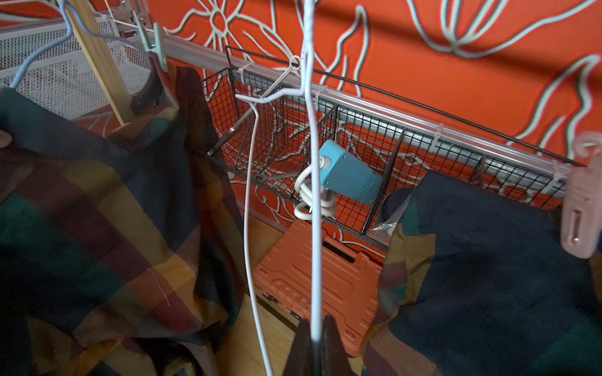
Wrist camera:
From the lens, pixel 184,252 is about 39 centimeters away.
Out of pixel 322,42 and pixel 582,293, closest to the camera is pixel 582,293.
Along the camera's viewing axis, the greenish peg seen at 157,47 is 35 centimeters out.
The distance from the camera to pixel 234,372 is 49 centimeters.
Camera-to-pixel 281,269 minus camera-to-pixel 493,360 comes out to 39 centimeters.
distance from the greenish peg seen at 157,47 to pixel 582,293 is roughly 46 centimeters
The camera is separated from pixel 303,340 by 8 centimeters.
